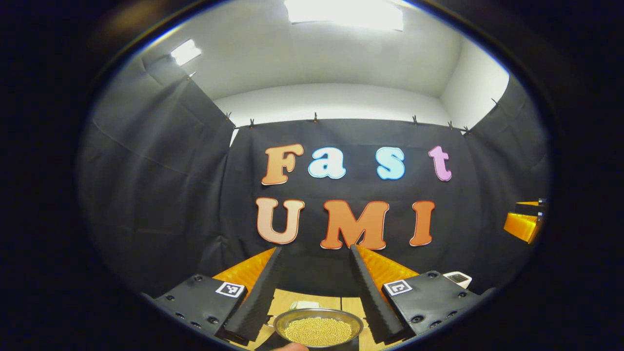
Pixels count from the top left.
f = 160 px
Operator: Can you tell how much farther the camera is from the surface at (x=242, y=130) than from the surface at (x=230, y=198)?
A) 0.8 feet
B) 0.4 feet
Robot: A)
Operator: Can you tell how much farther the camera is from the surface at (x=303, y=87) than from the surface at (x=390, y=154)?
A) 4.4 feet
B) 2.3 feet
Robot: A)
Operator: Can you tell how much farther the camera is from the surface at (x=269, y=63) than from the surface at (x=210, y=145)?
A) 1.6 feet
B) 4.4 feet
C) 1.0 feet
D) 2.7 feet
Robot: D)
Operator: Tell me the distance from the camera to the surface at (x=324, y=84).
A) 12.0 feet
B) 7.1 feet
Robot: B)
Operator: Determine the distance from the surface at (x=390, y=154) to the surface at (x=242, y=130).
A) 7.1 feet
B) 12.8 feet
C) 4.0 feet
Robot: C)
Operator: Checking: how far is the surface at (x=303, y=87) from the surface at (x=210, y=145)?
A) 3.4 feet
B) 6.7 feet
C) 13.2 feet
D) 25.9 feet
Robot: B)
